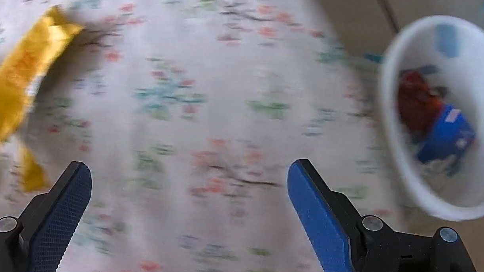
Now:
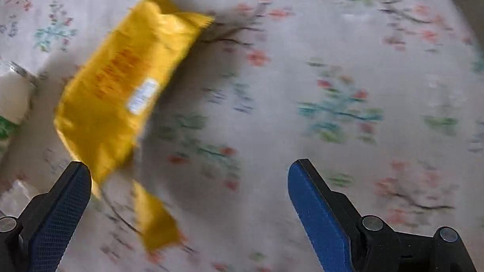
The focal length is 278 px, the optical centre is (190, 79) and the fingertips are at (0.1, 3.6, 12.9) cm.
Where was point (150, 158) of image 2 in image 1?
[36, 128]
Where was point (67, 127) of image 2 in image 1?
out of view
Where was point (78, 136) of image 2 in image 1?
out of view
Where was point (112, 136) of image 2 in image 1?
[14, 112]
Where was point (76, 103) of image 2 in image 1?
out of view
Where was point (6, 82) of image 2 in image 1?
out of view
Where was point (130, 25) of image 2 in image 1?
[33, 34]
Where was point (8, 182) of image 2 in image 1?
out of view
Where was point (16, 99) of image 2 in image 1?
out of view
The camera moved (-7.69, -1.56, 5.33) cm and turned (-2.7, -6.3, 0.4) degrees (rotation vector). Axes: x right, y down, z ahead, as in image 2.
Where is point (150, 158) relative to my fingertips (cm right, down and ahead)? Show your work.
Same point in image 1: (36, 128)
Lens distortion: too large to triangulate
Estimated depth ~ 16.2 cm
Right of the camera = (x - centre x) * depth / focal length = (150 - 190) * 16.2 / 278 = -2.3 cm
Down from the camera = (y - centre y) * depth / focal length = (158 - 79) * 16.2 / 278 = 4.6 cm
From the fingertips = (right, down, depth) - fingertips = (-2.3, 4.6, 16.2) - (0.1, 3.6, 12.9) = (-2.4, 1.0, 3.3) cm
Would closing now pinch that exact spot? no
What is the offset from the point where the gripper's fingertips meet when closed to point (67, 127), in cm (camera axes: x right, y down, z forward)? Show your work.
Same point in image 1: out of view, so can't triangulate
Estimated depth ~ 16.2 cm
Right of the camera ~ -7.8 cm
Down from the camera ~ 3.0 cm
From the fingertips = (right, down, depth) - fingertips = (-7.8, 3.0, 16.2) - (0.1, 3.6, 12.9) = (-7.9, -0.6, 3.3) cm
Would closing now pinch that exact spot? no
